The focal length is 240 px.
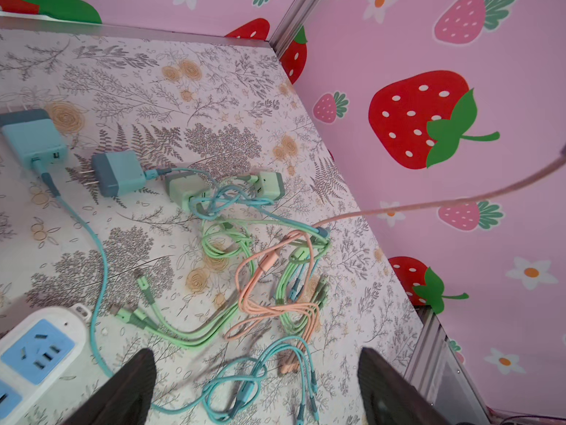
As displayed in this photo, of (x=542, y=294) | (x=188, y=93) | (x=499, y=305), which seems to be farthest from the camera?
(x=499, y=305)

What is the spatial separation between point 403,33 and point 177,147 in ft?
1.531

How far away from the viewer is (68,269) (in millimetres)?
223

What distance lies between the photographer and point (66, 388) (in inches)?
7.68

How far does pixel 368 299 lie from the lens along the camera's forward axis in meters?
0.503

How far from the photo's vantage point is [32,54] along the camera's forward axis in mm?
267

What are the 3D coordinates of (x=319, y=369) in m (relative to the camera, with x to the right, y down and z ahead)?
(0.053, 0.224, 0.373)

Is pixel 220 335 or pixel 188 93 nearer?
pixel 220 335

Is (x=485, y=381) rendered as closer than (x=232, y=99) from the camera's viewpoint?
No

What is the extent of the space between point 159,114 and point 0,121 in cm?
17.1

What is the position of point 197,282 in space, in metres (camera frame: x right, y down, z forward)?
(-0.111, 0.084, 0.301)

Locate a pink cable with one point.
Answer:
(449, 200)

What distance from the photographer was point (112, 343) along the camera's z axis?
0.227 metres

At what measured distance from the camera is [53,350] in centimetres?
17.9

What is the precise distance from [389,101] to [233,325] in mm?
512

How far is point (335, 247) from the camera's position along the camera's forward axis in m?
0.493

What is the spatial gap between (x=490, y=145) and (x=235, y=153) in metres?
0.449

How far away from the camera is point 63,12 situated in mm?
315
